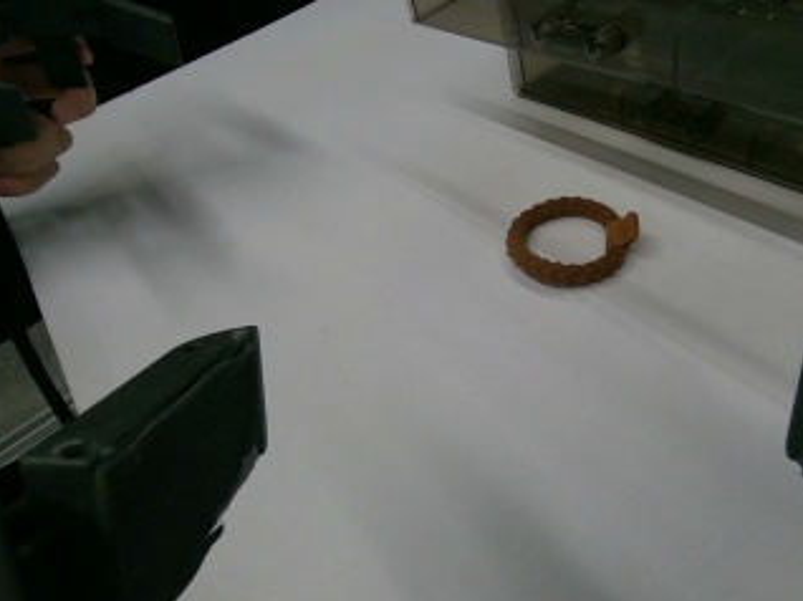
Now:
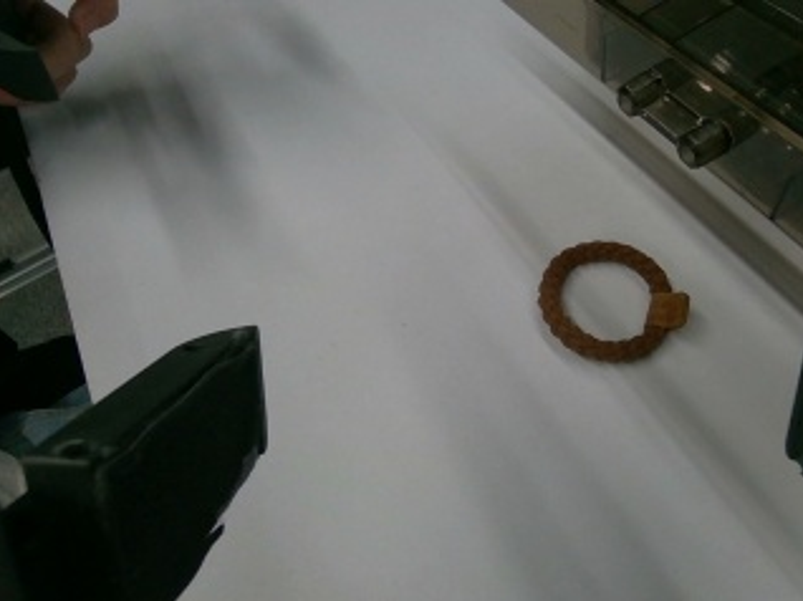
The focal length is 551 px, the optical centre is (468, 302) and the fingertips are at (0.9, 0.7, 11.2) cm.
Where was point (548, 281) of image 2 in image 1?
[514, 234]
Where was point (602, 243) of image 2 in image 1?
[553, 200]
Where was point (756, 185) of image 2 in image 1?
[659, 57]
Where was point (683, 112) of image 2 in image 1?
[585, 29]
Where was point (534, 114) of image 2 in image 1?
[475, 137]
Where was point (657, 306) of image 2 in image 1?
[612, 232]
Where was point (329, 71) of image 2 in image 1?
[290, 143]
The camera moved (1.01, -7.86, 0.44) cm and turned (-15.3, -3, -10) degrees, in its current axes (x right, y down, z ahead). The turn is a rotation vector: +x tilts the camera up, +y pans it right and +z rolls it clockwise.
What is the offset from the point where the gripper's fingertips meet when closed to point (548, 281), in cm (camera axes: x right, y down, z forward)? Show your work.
Same point in image 1: (514, 234)
Lens distortion: small
Without the rotation = (514, 234) rotated by (15.3, 3, 10) degrees = (573, 88)
Shift in y = 88 - 281 = -193 px
Pixels from centre = 88 - 302 = -214 px
Depth = (focal length · move down - pixels from centre · move ahead) / shift = (551 · (-7.86) - (-214) · 0.44) / (-193) = (-4330.86 - (-94.16)) / (-193) = -4236.7 / (-193) = 22.0 cm
Right of the camera = (x - centre x) · depth / focal length = (548 - 468) · 22.0 / 551 = 3.2 cm
Down from the camera = (y - centre y) · depth / focal length = (281 - 302) · 22.0 / 551 = -0.8 cm
Offset = (right, down, depth) - fingertips = (3.2, -0.8, 22.0) - (0.9, 0.7, 11.2) = (2.3, -1.5, 10.8) cm
Would closing now pinch that exact spot? no
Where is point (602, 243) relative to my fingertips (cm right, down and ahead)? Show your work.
Same point in image 1: (553, 200)
Lens distortion: small
Without the rotation = (553, 200) rotated by (15.3, 3, 10) degrees = (624, 56)
Shift in y = 56 - 243 = -187 px
Pixels from centre = 56 - 302 = -246 px
Depth = (focal length · move down - pixels from centre · move ahead) / shift = (551 · (-7.86) - (-246) · 0.44) / (-187) = (-4330.86 - (-108.24)) / (-187) = -4222.62 / (-187) = 22.6 cm
Right of the camera = (x - centre x) · depth / focal length = (602 - 468) · 22.6 / 551 = 5.5 cm
Down from the camera = (y - centre y) · depth / focal length = (243 - 302) · 22.6 / 551 = -2.4 cm
Offset = (right, down, depth) - fingertips = (5.5, -2.4, 22.6) - (0.9, 0.7, 11.2) = (4.6, -3.1, 11.4) cm
Would closing now pinch that exact spot? no
